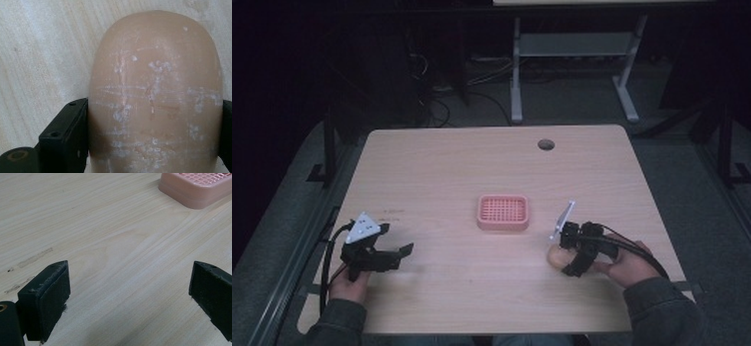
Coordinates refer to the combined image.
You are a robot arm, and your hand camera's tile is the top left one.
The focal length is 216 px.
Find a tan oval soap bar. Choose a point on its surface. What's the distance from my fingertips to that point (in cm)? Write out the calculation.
Where the fingertips would meet: at (148, 109), depth ≈ 11.2 cm
Tan oval soap bar: at (155, 112), depth ≈ 7.3 cm
Forward = object depth - fingertip depth = 7.3 - 11.2 = -3.9 cm
Right of the fingertips ≈ -0.1 cm
Down from the fingertips ≈ -0.1 cm
Distance = √(forward² + right² + down²) = √((-3.9)² + (-0.1)² + (-0.1)²) = 3.9 cm
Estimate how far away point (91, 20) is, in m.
0.106
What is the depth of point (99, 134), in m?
0.080
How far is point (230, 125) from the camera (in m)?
0.081
